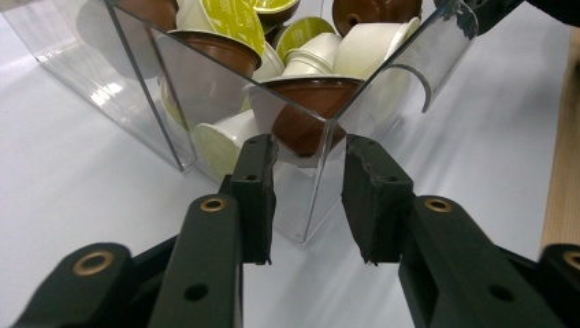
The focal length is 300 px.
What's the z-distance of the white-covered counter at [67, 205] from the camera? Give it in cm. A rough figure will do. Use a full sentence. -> The distance between the lens and the white-covered counter at [67, 205] is 18 cm.
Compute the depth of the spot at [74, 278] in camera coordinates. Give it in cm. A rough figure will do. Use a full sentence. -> In this image, the depth of the spot at [74, 278] is roughly 5 cm.
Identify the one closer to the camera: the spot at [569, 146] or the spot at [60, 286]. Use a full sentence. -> Looking at the spot at [569, 146] and the spot at [60, 286], what sits nearer the lens is the spot at [60, 286].
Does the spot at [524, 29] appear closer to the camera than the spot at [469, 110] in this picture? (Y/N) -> N.
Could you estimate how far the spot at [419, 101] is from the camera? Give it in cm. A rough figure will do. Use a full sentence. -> From the lens, the spot at [419, 101] is about 25 cm away.
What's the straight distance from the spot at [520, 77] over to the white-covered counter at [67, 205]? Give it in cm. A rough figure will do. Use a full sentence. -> In the real scene, the spot at [520, 77] and the white-covered counter at [67, 205] are separated by 37 cm, point to point.
